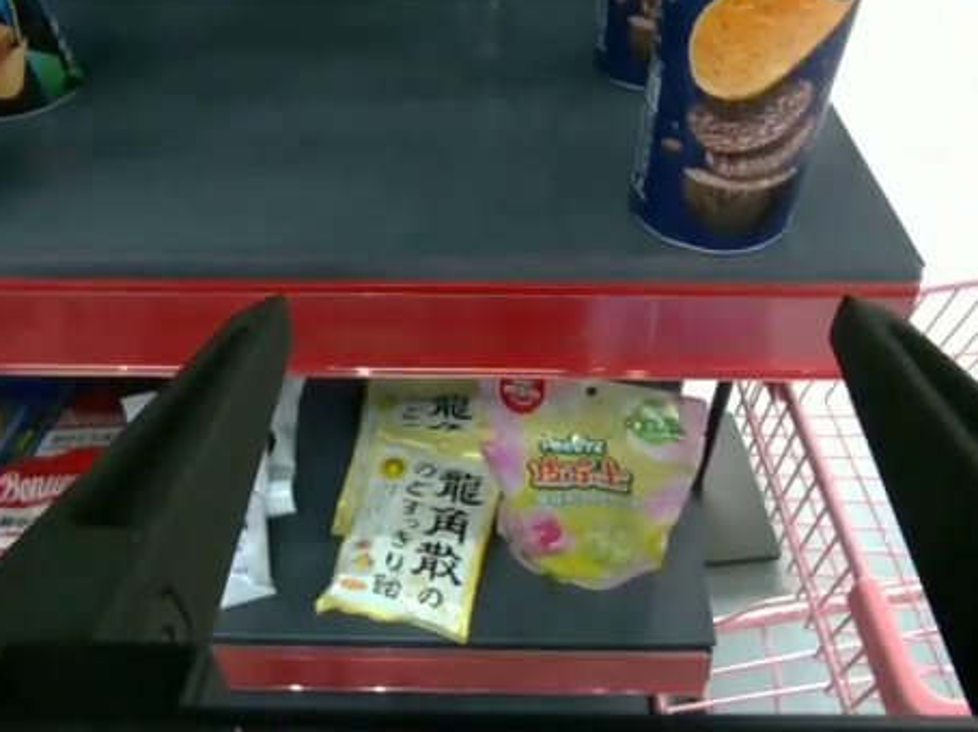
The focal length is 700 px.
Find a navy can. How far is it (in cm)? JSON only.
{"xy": [757, 11], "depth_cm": 21.1}
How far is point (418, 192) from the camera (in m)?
0.31
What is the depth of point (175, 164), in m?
0.33
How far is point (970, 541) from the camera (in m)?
0.09
